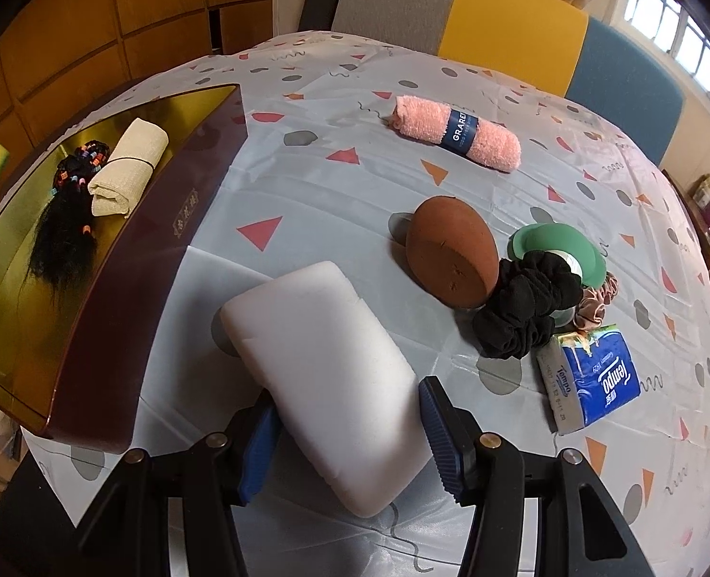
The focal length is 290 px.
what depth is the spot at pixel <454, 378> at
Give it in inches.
Approximately 5.2 in.

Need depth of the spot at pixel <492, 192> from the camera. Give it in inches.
Roughly 8.6 in from the viewpoint.

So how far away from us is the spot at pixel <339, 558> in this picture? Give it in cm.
Depth: 8.2 cm.

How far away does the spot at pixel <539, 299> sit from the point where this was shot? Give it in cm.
Close to 11.4 cm.

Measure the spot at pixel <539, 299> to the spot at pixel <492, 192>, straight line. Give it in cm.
approx 13.9 cm

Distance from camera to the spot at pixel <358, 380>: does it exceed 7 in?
no

